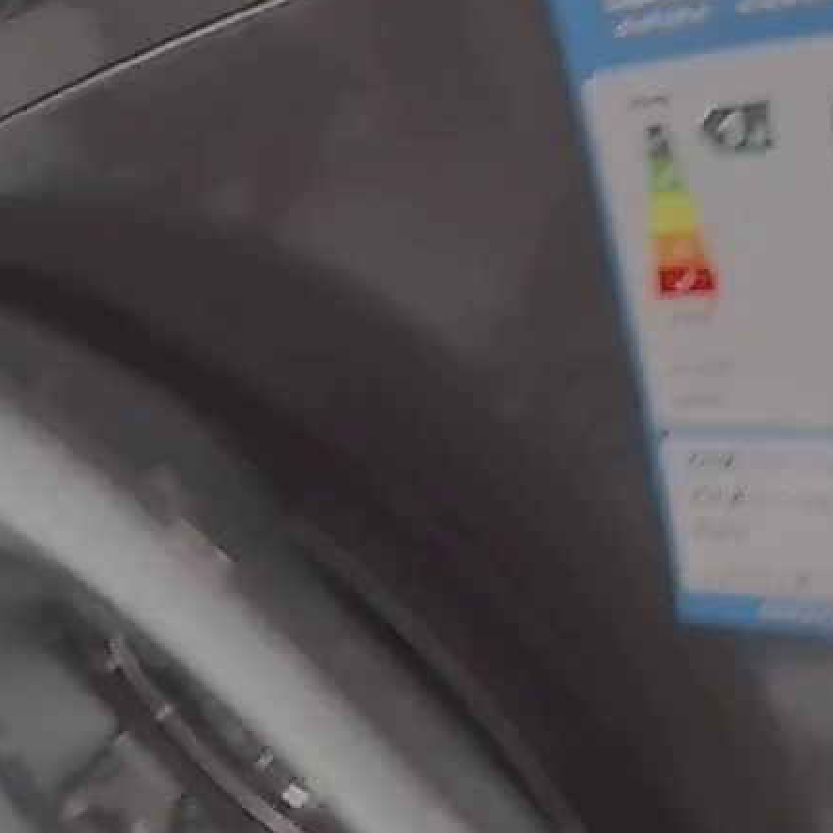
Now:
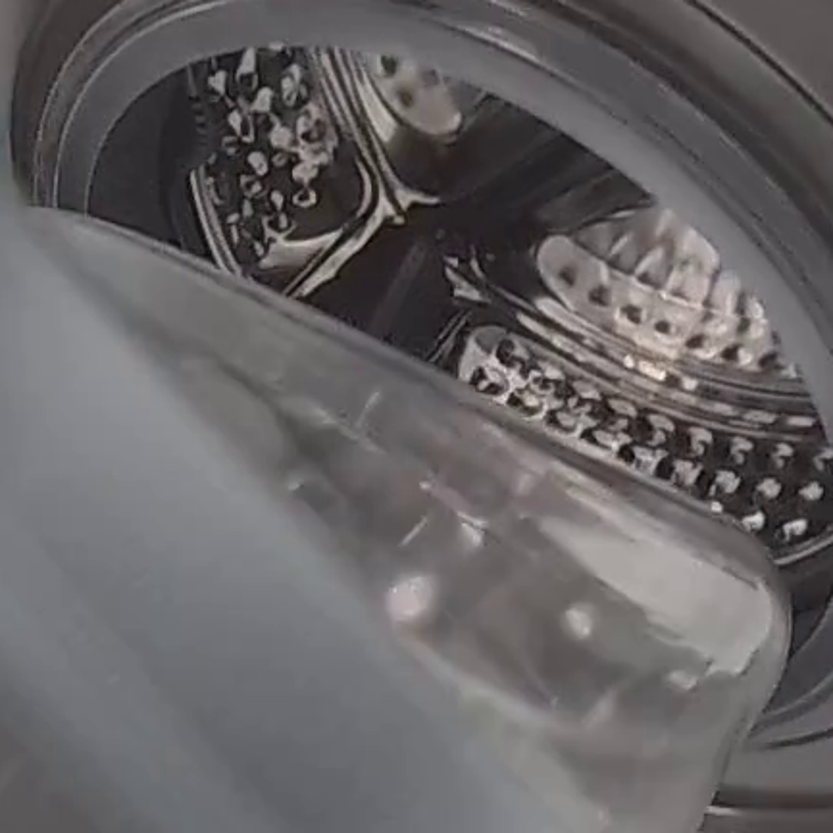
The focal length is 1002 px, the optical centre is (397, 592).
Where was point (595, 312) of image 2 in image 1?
hidden
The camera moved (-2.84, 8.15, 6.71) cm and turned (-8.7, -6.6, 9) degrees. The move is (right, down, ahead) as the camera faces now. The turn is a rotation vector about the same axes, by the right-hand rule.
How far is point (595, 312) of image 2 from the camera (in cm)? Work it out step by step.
Match in image 1: hidden, so can't triangulate
Estimated depth ≈ 60.2 cm
